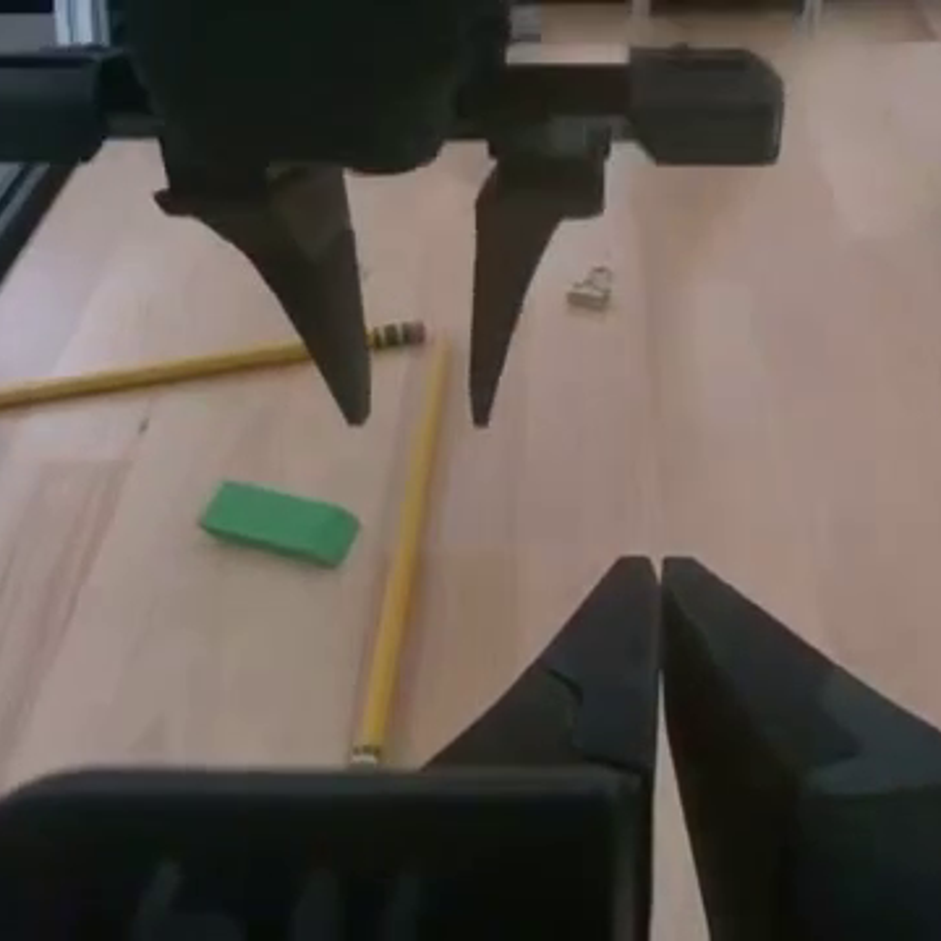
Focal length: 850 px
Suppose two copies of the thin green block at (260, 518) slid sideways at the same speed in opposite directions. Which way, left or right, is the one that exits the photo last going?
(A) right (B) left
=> A
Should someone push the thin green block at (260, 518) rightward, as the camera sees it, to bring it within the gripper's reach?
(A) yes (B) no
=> A
